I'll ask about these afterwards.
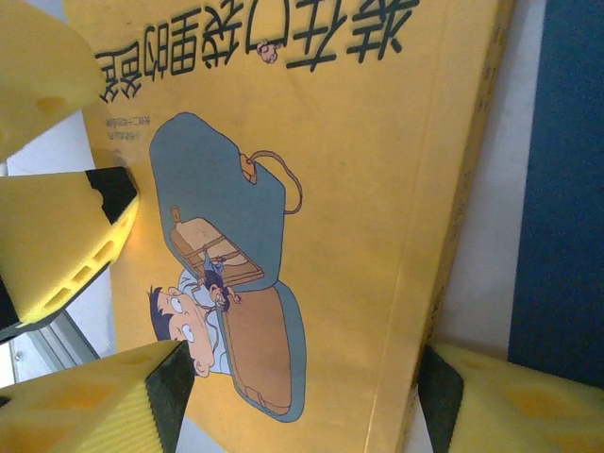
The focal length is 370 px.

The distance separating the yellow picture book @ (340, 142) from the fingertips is 2.1 inches.
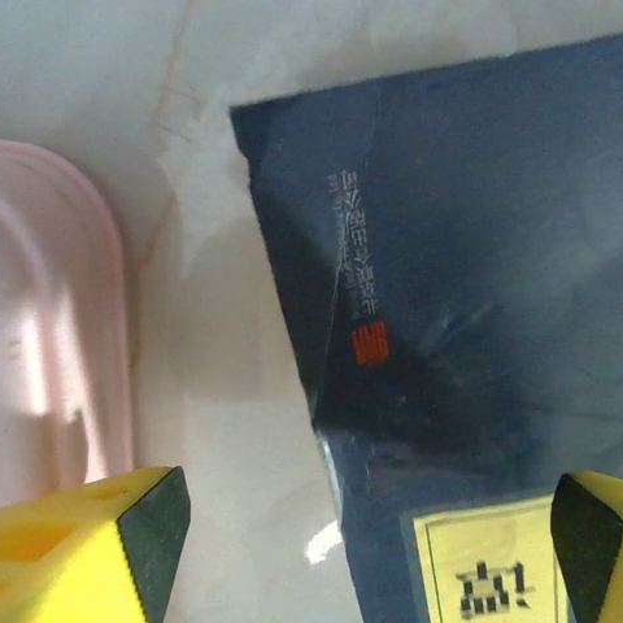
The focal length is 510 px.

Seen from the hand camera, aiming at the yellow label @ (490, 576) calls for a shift down.
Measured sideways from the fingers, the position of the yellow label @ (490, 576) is 1.0 inches to the right.
